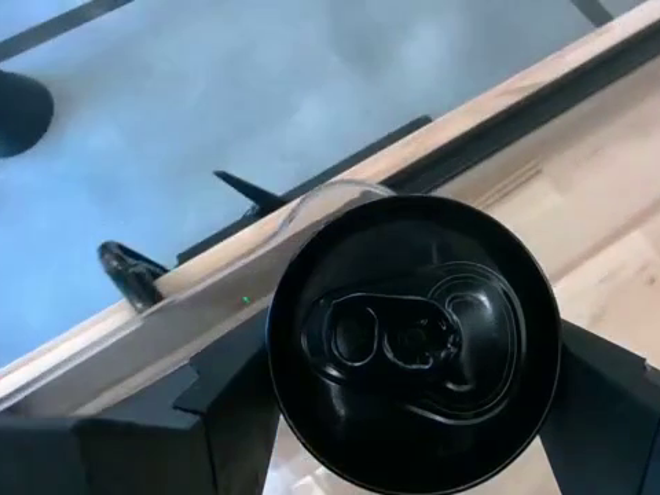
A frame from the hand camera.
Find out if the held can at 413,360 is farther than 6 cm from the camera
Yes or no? Yes
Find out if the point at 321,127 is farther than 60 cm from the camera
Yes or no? Yes
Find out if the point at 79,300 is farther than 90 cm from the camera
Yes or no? Yes
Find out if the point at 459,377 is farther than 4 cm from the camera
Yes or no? Yes
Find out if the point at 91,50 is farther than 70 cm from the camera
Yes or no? Yes
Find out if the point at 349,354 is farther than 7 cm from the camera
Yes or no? Yes
